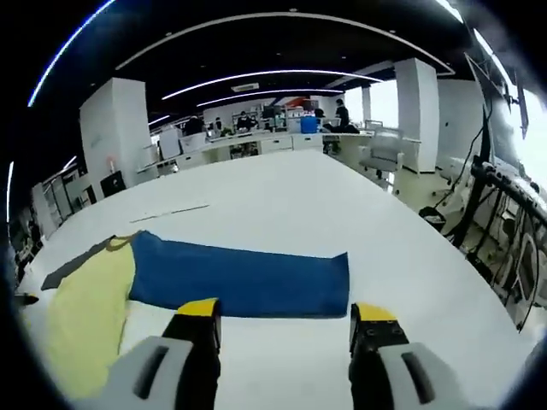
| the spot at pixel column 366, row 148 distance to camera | 2.085 metres |
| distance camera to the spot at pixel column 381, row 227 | 0.279 metres |
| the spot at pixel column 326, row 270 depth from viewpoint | 0.214 metres |
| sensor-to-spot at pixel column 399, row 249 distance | 0.226 metres |
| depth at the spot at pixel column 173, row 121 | 4.868 metres |
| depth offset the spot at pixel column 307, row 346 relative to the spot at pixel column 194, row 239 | -0.172 metres |
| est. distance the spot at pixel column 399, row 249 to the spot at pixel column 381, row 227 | 0.062 metres |
